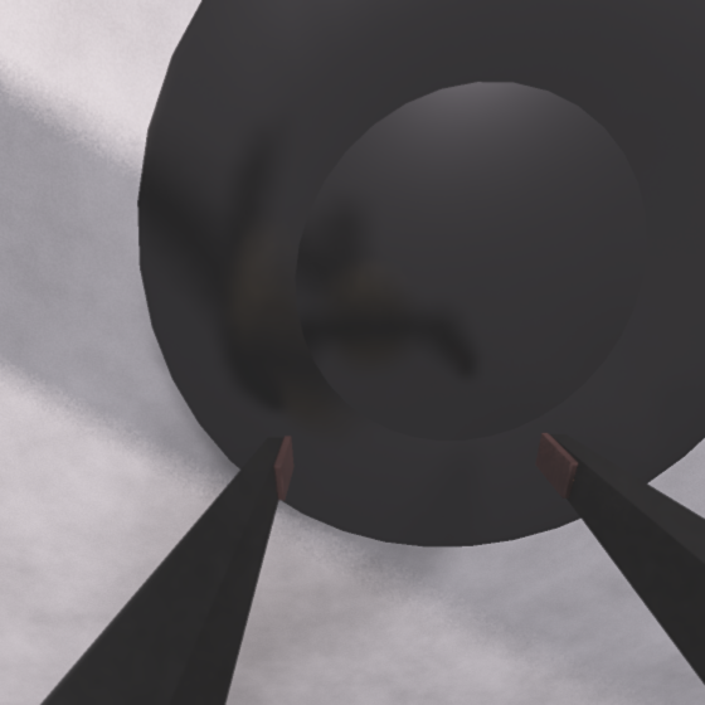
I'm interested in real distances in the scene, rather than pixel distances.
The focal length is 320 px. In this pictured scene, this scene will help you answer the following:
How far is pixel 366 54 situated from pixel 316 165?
3.6cm

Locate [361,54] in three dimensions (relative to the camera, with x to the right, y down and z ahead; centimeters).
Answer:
(0.3, -9.6, 10.4)

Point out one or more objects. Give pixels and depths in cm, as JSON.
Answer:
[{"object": "plate", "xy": [433, 248], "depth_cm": 12.9}]

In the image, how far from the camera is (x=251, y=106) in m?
0.105

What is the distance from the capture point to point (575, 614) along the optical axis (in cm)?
21.0

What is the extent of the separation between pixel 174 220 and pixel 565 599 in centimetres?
29.8

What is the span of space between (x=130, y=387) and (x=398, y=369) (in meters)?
0.125

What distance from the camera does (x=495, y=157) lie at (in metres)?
0.119

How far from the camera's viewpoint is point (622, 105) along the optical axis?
0.112 m

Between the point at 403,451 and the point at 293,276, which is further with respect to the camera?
the point at 403,451

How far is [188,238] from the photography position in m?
0.116

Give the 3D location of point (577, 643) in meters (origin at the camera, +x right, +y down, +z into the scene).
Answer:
(0.153, 0.199, 0.220)

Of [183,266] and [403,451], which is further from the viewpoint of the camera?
[403,451]

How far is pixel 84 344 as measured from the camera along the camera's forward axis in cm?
14.3

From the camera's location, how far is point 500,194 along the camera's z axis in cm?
12.3

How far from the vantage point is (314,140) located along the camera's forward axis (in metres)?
0.113

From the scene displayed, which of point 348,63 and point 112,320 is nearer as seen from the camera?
point 348,63

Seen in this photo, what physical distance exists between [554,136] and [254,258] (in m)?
0.119
